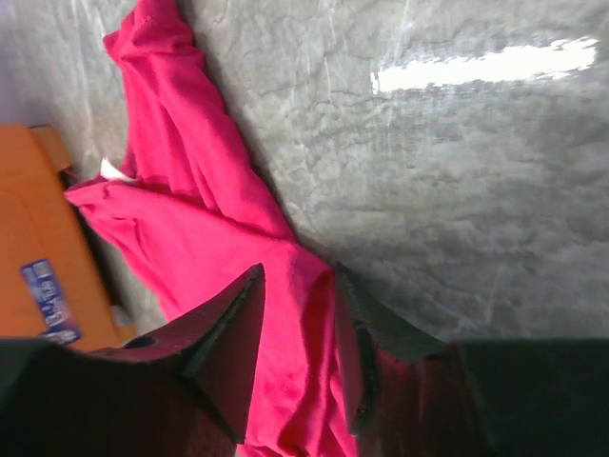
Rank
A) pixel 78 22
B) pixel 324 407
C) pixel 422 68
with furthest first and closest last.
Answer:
1. pixel 78 22
2. pixel 324 407
3. pixel 422 68

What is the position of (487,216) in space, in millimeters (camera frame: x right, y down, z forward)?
(46, -3, 98)

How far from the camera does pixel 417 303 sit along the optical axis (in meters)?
0.13

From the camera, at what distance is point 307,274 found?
156 millimetres

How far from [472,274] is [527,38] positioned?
6.1 cm

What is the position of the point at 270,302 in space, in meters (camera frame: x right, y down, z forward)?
(-0.020, 0.036, 0.176)

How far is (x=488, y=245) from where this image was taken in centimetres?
10.0

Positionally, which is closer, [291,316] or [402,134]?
[402,134]

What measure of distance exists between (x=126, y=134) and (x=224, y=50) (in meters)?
0.16

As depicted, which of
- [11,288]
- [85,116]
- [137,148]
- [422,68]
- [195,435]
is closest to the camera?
[195,435]

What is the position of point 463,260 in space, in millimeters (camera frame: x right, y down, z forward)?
(44, 10, 108)

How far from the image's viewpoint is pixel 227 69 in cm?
15.8

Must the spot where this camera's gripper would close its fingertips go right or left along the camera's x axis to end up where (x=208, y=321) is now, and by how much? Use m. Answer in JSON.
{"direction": "left", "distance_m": 0.019}

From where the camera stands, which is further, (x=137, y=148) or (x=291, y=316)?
(x=137, y=148)

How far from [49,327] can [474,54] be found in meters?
0.54

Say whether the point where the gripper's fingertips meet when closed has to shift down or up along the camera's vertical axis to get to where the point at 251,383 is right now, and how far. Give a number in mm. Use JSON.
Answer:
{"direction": "down", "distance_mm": 32}

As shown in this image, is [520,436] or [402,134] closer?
[520,436]

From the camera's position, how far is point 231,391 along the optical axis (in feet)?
0.30

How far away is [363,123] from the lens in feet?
0.38

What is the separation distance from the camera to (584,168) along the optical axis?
0.08 metres

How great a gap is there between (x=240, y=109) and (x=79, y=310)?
443 millimetres

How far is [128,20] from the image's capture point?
17.6 cm

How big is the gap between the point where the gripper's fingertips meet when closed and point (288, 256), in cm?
1.2

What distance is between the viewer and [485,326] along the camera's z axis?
11.0 cm

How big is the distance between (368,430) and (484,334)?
61mm

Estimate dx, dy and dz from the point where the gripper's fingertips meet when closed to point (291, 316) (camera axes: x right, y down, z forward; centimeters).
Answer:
(-0.4, 2.1, 1.7)

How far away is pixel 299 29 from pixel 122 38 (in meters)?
0.11
